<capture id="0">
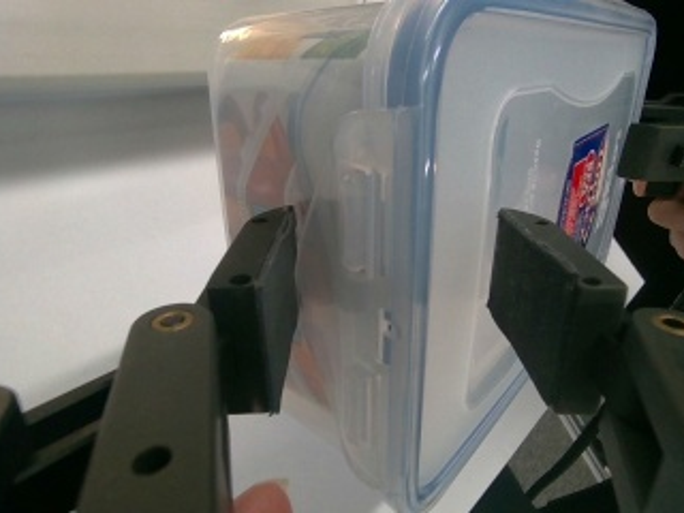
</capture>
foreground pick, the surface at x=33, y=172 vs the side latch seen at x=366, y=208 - The side latch seen at x=366, y=208
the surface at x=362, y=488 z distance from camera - 231mm
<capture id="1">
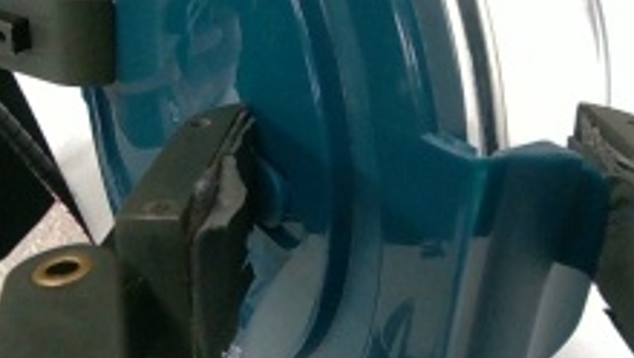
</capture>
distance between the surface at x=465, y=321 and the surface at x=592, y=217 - 25mm
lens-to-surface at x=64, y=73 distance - 158mm
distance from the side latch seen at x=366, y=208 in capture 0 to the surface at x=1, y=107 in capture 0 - 209mm
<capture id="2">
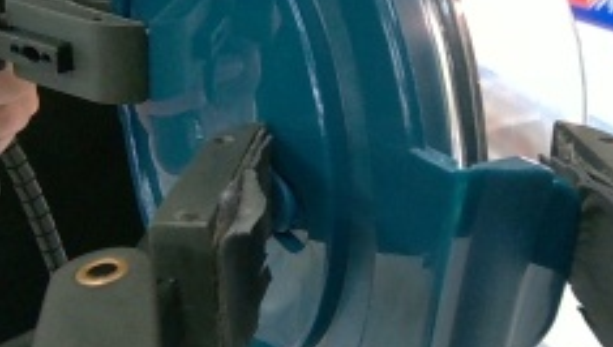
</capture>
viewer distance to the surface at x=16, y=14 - 156mm
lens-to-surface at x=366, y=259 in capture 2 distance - 87mm
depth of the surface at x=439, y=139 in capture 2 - 74mm
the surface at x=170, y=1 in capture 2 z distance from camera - 151mm
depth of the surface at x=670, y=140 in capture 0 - 183mm
